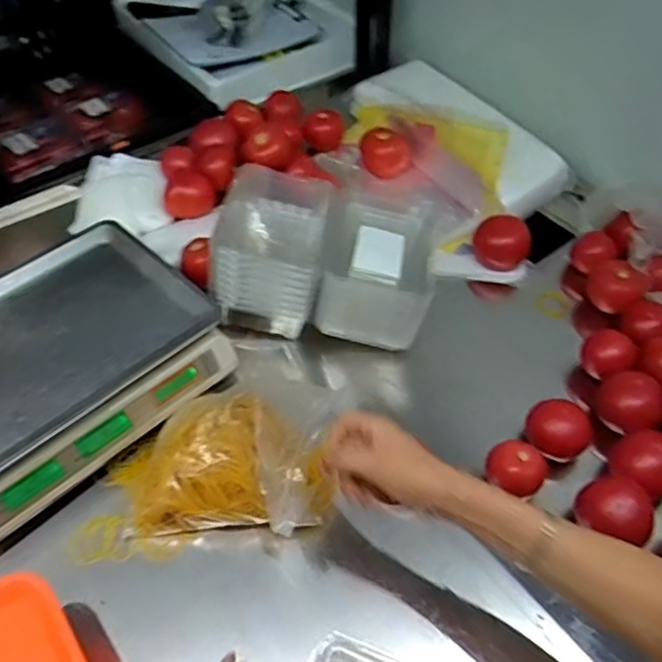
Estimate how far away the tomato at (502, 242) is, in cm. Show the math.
Edges: (472, 242), (531, 242)
Actual span ≈ 8.9 cm
Span in the image = 531 - 472 = 59 px
Focal length ≈ 630 px
Depth = focal length * actual span / span in the image = 630 * 8.9 / 59 = 95.0 cm
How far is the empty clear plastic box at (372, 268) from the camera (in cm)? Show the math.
Edges: (394, 199), (363, 345)
Actual span ≈ 20.2 cm
Span in the image = sqrt((394 - 363)^2 + (345 - 199)^2) = 149 px
Depth = focal length * actual span / span in the image = 630 * 20.2 / 149 = 85.4 cm
